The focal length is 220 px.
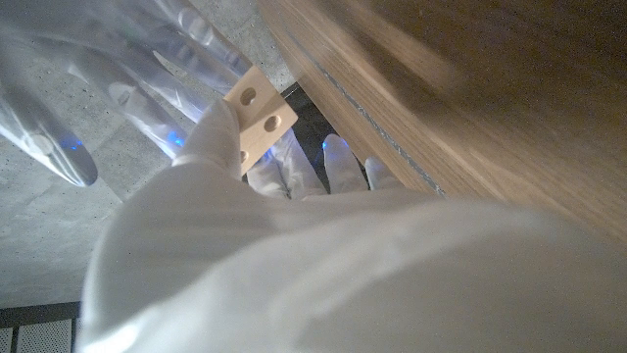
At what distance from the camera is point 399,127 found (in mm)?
250

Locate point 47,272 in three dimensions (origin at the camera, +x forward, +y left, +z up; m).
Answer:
(0.958, 1.138, -0.362)

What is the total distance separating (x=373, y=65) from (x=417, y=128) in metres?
0.073

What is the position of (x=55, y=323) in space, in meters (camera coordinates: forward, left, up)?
(1.113, 1.282, -0.657)

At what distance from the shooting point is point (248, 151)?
0.125 meters

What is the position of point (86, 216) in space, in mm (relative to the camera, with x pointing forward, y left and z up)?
(848, 858, -123)

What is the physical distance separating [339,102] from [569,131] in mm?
345

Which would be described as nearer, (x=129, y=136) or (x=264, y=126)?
(x=264, y=126)

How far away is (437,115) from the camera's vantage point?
0.175 metres

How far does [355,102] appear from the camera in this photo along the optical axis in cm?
33.5

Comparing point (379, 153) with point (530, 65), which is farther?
point (379, 153)

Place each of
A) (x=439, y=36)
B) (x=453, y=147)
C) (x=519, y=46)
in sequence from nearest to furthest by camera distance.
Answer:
(x=519, y=46), (x=439, y=36), (x=453, y=147)

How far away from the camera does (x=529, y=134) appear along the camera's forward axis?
0.379ft

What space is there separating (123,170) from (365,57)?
915 millimetres

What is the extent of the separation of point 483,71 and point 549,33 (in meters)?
0.033

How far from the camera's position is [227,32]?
630mm

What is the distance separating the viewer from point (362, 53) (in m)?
0.223

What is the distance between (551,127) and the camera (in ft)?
0.342

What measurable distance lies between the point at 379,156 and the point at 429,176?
0.140 meters

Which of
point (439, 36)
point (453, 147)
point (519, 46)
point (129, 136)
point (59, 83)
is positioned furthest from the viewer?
point (129, 136)

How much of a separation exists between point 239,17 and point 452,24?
26.16 inches

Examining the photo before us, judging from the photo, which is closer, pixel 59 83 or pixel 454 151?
pixel 454 151

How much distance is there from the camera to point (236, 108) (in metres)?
0.120
